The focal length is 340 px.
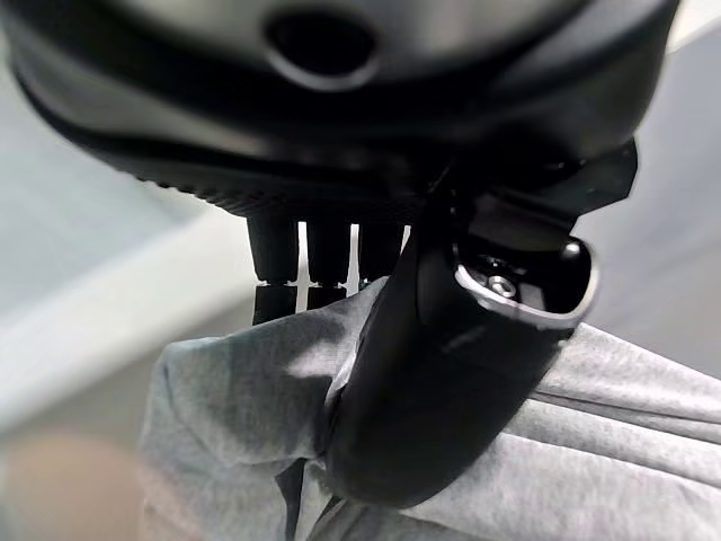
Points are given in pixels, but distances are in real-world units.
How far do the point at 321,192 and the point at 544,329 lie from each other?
52mm

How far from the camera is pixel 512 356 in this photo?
0.064 metres

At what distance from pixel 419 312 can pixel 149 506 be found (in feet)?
0.310

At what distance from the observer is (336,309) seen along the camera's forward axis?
9.6cm

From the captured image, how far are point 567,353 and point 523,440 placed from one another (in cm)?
3.2

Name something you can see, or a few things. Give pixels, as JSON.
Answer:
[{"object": "garment", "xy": [631, 428]}]

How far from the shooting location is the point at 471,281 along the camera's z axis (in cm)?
6.1

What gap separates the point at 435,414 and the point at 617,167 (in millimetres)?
61

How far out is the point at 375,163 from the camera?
0.208ft

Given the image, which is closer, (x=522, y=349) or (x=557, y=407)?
(x=522, y=349)

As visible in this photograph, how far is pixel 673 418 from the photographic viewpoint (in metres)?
0.105

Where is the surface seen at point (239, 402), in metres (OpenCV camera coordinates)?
(-0.035, 0.030, 0.086)

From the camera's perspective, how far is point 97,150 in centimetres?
6.2

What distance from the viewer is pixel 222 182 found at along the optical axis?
70 millimetres

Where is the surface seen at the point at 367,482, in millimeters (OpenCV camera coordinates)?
(-2, 55, 94)

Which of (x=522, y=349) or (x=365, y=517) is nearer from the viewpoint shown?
(x=522, y=349)

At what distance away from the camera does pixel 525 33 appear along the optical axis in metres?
0.048

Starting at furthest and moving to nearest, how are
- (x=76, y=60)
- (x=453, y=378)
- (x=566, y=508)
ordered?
(x=566, y=508) → (x=453, y=378) → (x=76, y=60)
